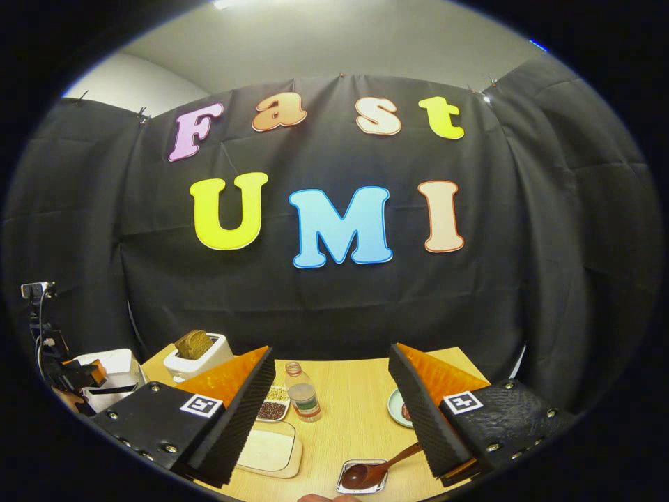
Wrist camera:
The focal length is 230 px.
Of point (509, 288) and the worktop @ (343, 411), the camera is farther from point (509, 288).
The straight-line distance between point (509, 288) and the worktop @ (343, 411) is 864 millimeters.
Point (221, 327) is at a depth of 790 millimeters.
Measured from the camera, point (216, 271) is 784 millimeters away.
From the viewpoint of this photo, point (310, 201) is 794 millimeters away.
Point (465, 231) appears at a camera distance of 774 millimeters.
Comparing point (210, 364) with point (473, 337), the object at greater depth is point (473, 337).
